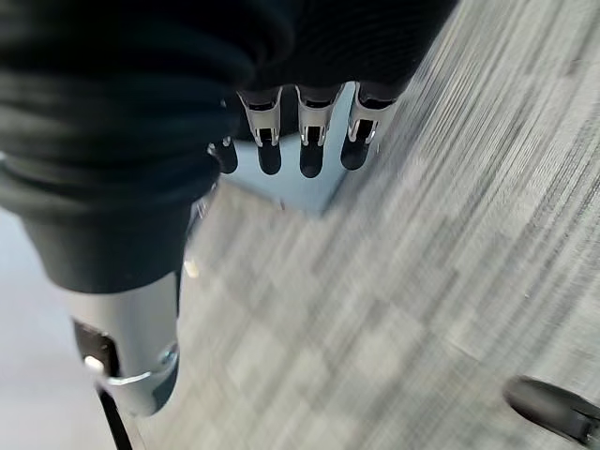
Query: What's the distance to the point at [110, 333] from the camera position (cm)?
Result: 7.2 cm
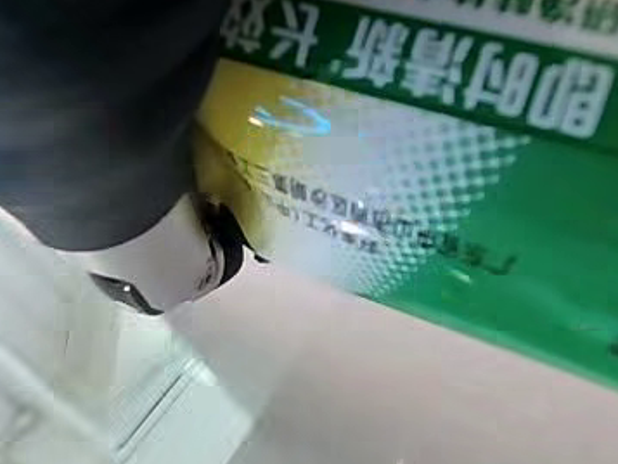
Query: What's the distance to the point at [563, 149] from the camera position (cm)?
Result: 7.0 cm
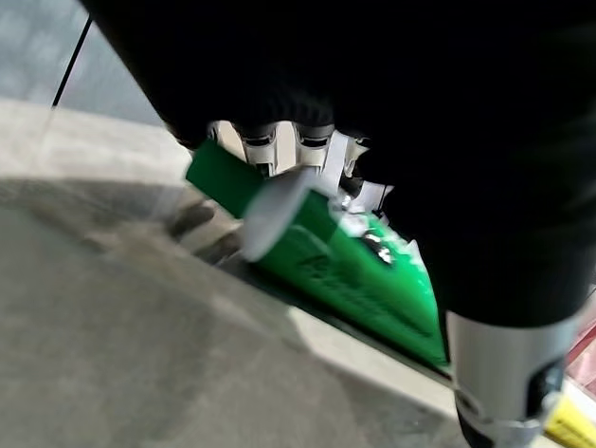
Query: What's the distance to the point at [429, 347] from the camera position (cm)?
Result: 12.9 cm
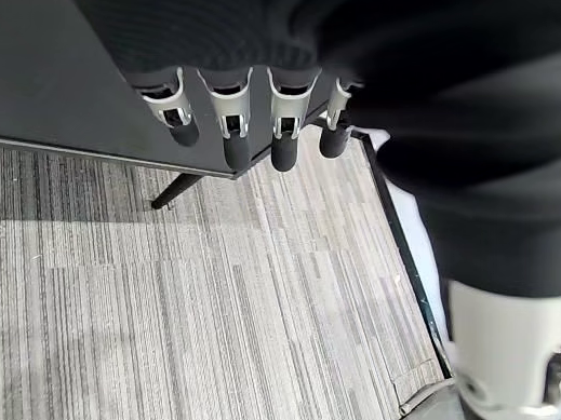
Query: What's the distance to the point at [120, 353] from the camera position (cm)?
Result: 61.0 cm
